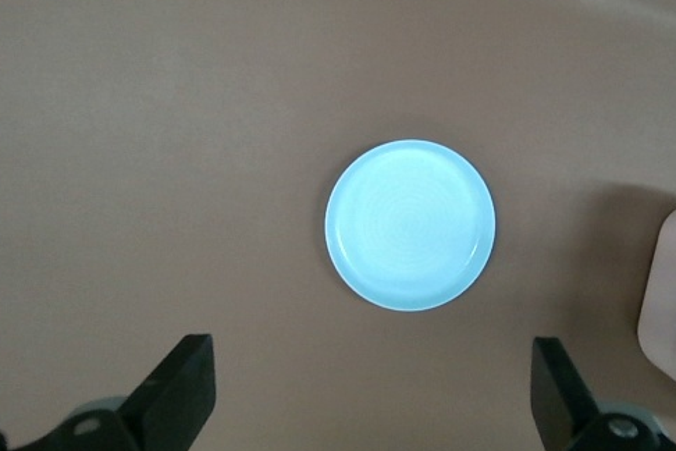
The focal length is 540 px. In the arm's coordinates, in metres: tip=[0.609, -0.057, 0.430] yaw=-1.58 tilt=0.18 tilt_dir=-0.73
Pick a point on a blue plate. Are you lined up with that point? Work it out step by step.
Blue plate: pixel (409, 219)
Spot straight below the gripper: (351, 239)
Error right in the picture ≈ 0.065 m
Error up in the picture ≈ 0.020 m
Picture right, in the arm's axes = (cos(yaw), sin(yaw)) = (cos(-1.58), sin(-1.58)) = (-0.009, -1.000)
Picture up, in the arm's axes = (-sin(yaw), cos(yaw)) = (1.000, -0.009)
Move = error right × picture right + error up × picture up = 0.065 × (-0.009, -1.000) + 0.020 × (1.000, -0.009) = (0.019, -0.065) m
Goal = tip + move = (0.609, -0.057) + (0.019, -0.065) = (0.628, -0.122) m
Length of the move = √(0.019² + (-0.065)²) = 0.068 m
Lined up (within 0.02 m)? 0.068 ≥ 0.02, so no
